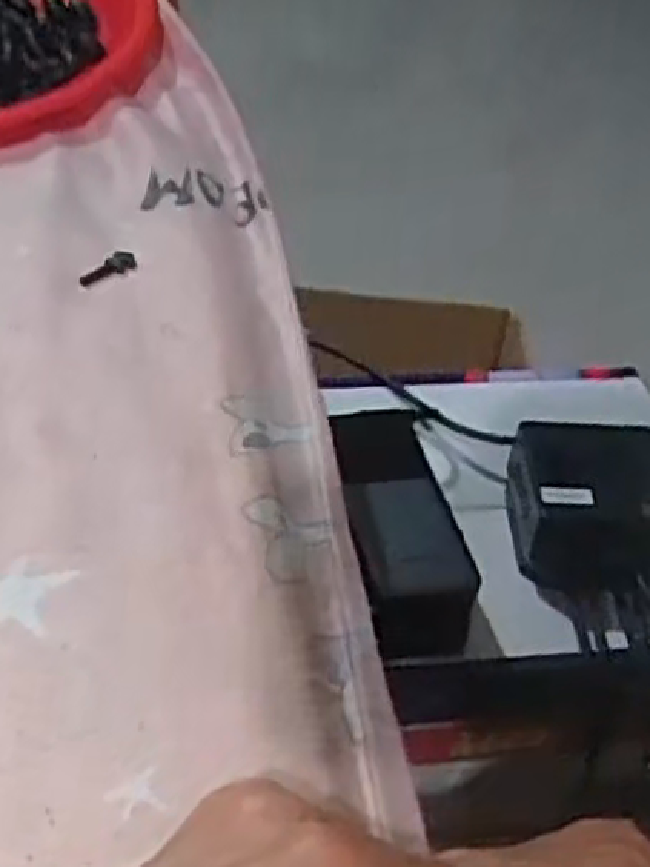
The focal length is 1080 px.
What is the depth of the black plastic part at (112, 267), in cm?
48.8
